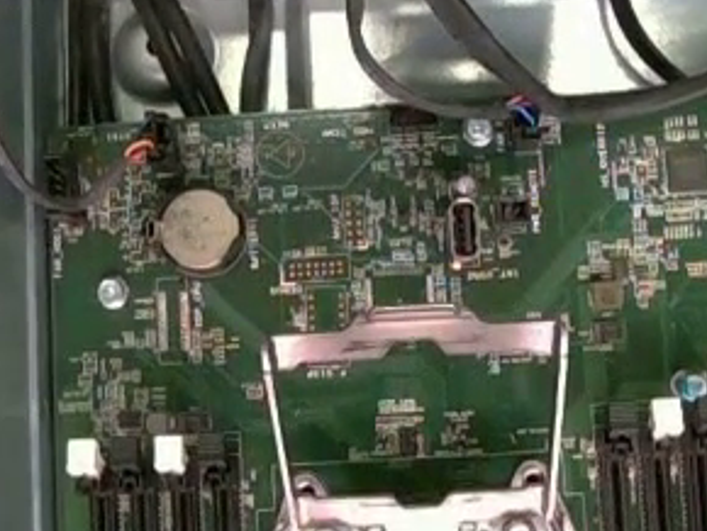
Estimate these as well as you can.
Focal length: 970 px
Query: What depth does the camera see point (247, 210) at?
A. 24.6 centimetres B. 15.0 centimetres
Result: A. 24.6 centimetres
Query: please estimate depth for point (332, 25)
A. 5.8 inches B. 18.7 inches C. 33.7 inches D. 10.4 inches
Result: D. 10.4 inches
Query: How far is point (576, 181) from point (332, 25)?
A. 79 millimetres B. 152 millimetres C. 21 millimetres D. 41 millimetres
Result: A. 79 millimetres
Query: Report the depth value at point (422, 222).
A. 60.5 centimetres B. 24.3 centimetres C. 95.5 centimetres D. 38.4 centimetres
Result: B. 24.3 centimetres
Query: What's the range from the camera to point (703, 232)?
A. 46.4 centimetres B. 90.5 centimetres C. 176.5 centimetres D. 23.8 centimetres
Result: D. 23.8 centimetres
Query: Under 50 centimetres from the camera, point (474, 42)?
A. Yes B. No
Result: A. Yes
